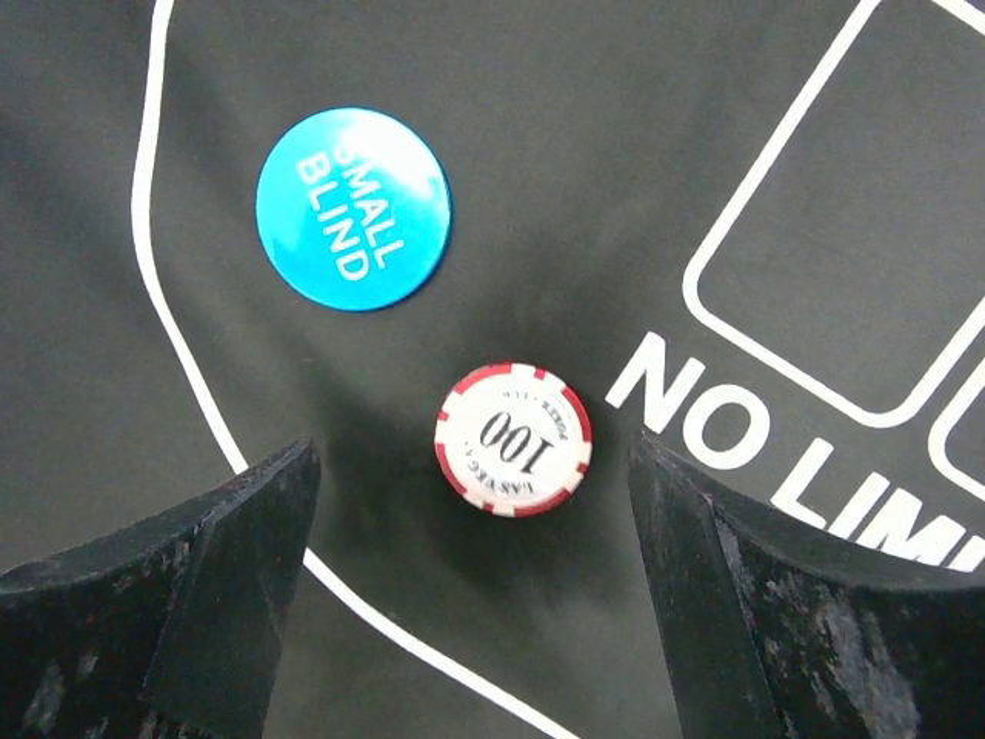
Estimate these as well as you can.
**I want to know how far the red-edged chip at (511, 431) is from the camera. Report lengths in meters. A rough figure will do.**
0.15 m

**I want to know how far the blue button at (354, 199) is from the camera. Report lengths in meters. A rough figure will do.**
0.15 m

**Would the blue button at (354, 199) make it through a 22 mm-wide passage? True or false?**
false

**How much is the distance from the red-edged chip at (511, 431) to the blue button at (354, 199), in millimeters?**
71 mm

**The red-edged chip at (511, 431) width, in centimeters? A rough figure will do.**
4 cm

